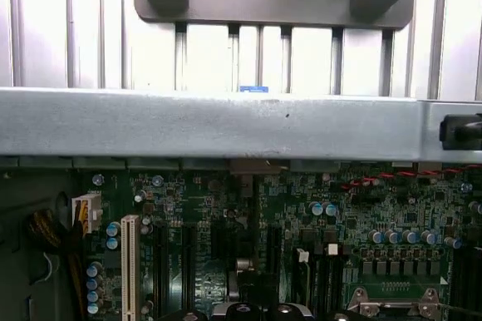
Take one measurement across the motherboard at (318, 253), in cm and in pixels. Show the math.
True span ~ 27.5 cm
Endpoints: (85, 253), (453, 254)
Span in the image = sqrt((453 - 85)**2 + (254 - 253)**2) = 368 px
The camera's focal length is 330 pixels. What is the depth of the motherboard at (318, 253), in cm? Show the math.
Distance from the camera = focal length * true span / span in the image = 330 * 27.5 / 368 = 24.7 cm
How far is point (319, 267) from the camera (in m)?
0.24
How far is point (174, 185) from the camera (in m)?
0.23
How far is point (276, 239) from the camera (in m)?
0.23
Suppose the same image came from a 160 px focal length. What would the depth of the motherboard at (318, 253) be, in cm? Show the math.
Distance from the camera = focal length * true span / span in the image = 160 * 27.5 / 368 = 12.0 cm
